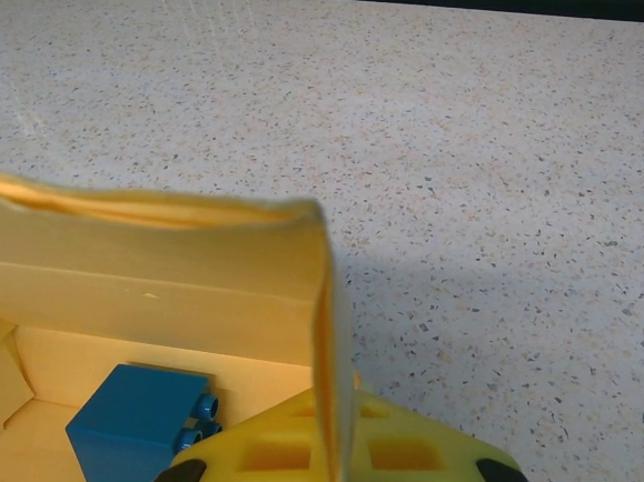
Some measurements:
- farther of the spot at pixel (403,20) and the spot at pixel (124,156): the spot at pixel (403,20)
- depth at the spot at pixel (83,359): 18cm
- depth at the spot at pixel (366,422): 7cm
